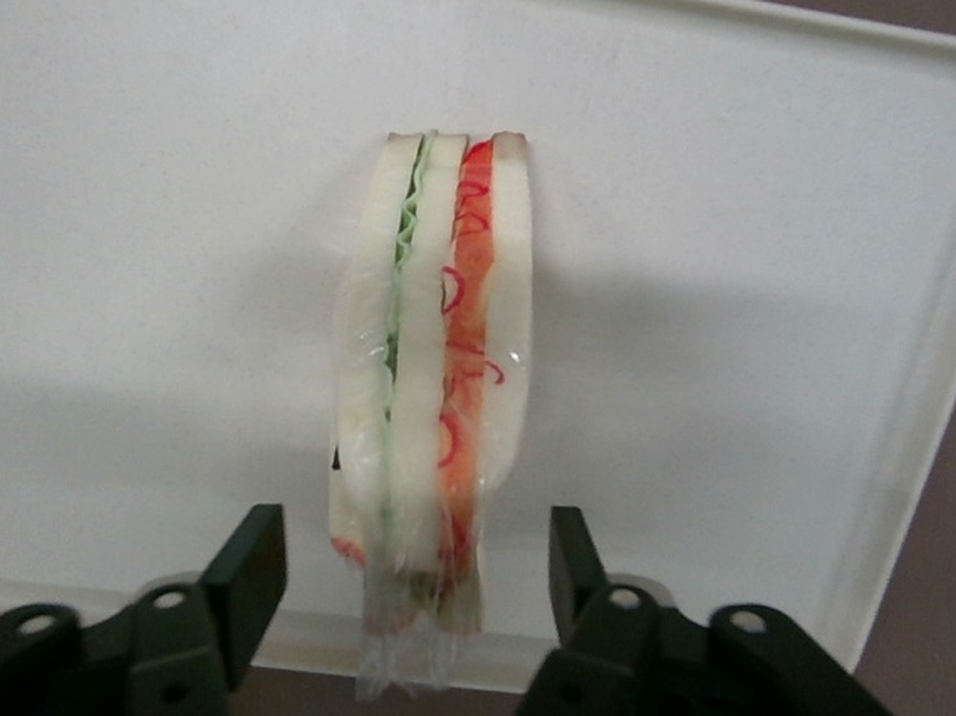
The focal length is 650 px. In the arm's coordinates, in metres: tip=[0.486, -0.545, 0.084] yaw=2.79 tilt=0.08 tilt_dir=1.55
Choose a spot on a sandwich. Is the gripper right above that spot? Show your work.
Sandwich: at (433, 383)
Where the gripper would land: (420, 530)
Offset right in the image ≈ 0.004 m
Offset up in the image ≈ 0.036 m
Image right, in the arm's axes = (cos(yaw), sin(yaw)) = (cos(2.79), sin(2.79)) = (-0.939, 0.344)
Image up, in the arm's axes = (-sin(yaw), cos(yaw)) = (-0.344, -0.939)
Move = offset right × image right + offset up × image up = 0.004 × (-0.939, 0.344) + 0.036 × (-0.344, -0.939) = (-0.016, -0.032) m
New position = tip + move = (0.486, -0.545) + (-0.016, -0.032) = (0.470, -0.577) m
Length of the move = √((-0.016)² + (-0.032)²) = 0.036 m
Lined up (within 0.02 m)? 0.036 ≥ 0.02, so no
